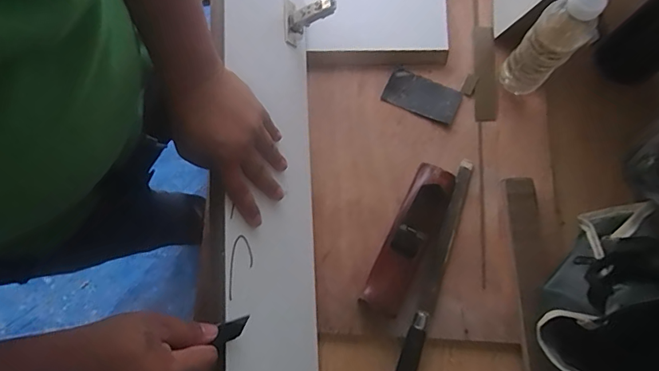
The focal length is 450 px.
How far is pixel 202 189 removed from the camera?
1.228m

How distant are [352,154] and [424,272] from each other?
0.173 m

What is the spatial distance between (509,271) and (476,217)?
7.5 centimetres

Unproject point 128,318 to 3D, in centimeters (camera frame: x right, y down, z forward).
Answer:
(-16.4, 10.8, 36.4)

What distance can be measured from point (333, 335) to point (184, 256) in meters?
0.697

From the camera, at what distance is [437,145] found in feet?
1.965

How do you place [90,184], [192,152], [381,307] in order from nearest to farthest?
[90,184]
[192,152]
[381,307]

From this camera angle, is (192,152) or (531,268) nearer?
(192,152)

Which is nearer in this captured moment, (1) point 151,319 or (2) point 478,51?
(1) point 151,319

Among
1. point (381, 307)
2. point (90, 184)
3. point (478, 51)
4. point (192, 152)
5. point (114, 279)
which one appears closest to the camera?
point (90, 184)

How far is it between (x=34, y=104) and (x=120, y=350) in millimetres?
198

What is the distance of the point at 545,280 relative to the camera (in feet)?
1.825

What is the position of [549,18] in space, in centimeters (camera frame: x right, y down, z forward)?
(23.8, -18.1, 48.5)

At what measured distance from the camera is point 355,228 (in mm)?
580

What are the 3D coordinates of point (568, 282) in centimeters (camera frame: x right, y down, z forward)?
(27.2, 11.0, 52.9)

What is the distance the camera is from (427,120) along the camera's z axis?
23.90 inches

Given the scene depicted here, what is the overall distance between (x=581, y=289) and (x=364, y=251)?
244 millimetres

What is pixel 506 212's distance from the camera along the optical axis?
22.42 inches

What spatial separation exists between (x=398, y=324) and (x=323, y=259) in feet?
0.392

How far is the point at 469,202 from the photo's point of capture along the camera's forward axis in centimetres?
58.3

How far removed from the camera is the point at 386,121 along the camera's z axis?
2.004ft

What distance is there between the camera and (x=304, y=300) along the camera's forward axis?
0.537 metres
